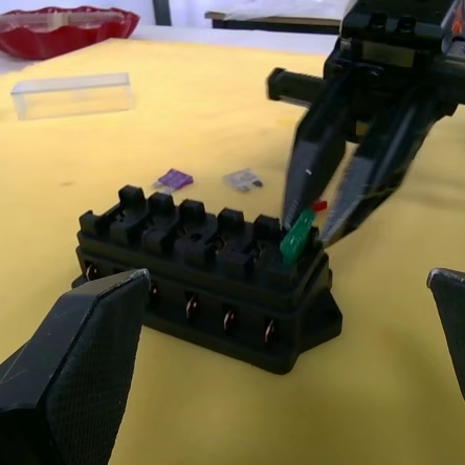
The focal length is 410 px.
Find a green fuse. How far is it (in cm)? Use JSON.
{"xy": [294, 238], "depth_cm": 13.1}
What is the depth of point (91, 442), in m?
0.067
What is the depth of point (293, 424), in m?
0.114
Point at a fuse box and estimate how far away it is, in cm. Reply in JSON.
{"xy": [205, 278], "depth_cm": 13.4}
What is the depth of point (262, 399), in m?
0.121
